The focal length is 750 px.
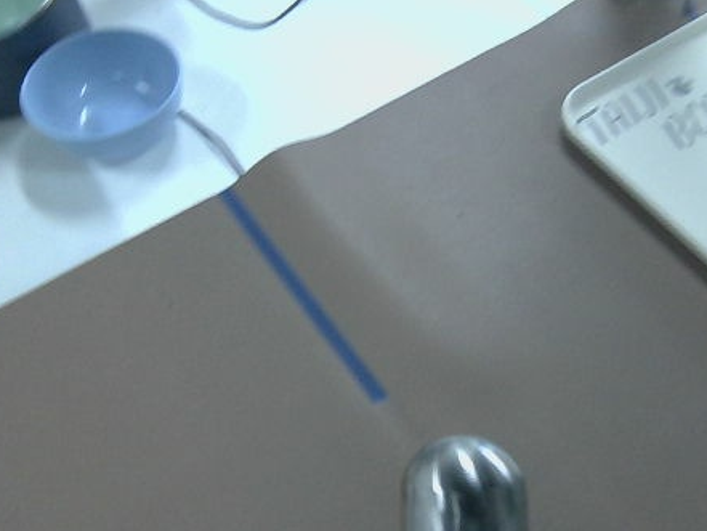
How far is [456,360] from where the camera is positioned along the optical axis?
424mm

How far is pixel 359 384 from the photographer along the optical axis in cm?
42.0

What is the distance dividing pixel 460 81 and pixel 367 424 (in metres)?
0.27

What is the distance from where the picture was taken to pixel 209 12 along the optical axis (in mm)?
733

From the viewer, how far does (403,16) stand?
2.352 feet

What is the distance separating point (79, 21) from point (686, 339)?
1.918 ft

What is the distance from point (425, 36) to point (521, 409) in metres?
0.42

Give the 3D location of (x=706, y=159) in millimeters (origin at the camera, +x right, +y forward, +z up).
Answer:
(237, 489, 72)

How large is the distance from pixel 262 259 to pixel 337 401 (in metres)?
0.11

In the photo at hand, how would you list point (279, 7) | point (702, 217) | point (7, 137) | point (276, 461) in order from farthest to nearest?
point (279, 7) > point (7, 137) > point (702, 217) > point (276, 461)

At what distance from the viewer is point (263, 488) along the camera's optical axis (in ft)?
1.29

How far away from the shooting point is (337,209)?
0.49 metres

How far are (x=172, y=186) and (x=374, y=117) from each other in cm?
19.8

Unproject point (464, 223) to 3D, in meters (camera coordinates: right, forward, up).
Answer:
(0.071, 0.474, 0.027)

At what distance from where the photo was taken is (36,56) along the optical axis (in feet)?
2.23

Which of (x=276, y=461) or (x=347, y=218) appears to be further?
(x=347, y=218)

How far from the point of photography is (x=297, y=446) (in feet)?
1.32

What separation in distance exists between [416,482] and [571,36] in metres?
0.50

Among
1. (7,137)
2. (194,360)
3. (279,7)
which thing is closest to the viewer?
(194,360)

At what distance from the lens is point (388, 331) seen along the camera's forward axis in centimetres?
43.7

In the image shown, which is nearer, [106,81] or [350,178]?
[350,178]

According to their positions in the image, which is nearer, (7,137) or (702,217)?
(702,217)

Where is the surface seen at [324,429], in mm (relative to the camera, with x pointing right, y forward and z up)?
(-16, 407, -90)
